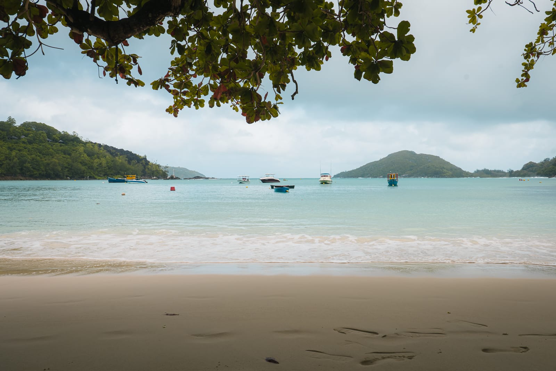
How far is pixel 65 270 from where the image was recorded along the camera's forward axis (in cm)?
584

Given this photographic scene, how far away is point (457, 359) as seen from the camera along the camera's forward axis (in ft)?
7.47

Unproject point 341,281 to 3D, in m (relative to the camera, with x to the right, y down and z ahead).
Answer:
(1.10, 1.68, 4.83)

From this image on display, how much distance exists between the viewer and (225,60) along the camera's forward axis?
6.94 feet

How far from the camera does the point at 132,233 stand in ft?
38.5

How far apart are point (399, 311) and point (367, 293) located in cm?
74

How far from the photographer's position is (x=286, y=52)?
2285 millimetres

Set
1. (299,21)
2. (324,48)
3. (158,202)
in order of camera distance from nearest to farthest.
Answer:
(299,21)
(324,48)
(158,202)

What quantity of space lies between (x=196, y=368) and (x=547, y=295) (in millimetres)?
4986

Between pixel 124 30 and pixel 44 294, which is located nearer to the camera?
pixel 124 30

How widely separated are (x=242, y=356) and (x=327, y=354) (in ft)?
2.37

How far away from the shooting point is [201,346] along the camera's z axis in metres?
2.48

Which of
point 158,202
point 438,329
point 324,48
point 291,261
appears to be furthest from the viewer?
point 158,202

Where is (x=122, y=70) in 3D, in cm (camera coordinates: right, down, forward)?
(-167, -124, 297)

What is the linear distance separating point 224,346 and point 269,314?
0.91 metres

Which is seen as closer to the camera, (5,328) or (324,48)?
(324,48)

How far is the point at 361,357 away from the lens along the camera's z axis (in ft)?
7.55

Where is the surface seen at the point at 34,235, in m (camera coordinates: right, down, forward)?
(-9.70, 2.01, 11.02)

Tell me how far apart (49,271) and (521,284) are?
888 centimetres

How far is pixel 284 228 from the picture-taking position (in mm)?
12922

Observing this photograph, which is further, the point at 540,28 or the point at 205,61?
the point at 540,28

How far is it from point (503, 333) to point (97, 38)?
503 centimetres

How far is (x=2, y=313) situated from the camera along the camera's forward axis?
11.1ft
